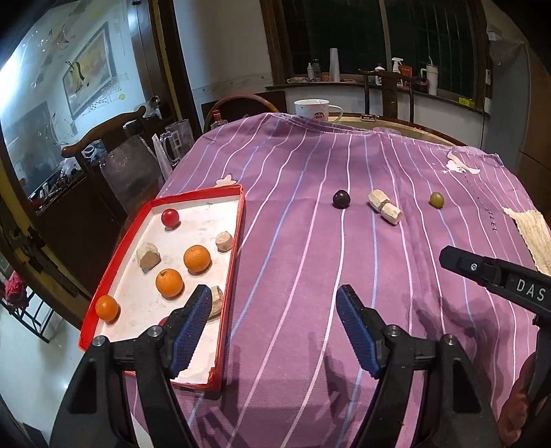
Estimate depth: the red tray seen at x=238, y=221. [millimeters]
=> Its depth is about 274 millimeters.
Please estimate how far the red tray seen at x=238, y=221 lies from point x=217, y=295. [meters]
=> Estimated: 0.11 meters.
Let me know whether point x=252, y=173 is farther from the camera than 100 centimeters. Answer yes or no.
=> no
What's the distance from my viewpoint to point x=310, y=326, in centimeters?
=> 19 centimeters.
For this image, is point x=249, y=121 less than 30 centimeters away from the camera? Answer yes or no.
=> no
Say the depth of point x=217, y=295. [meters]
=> Roughly 0.20 meters from the viewpoint.
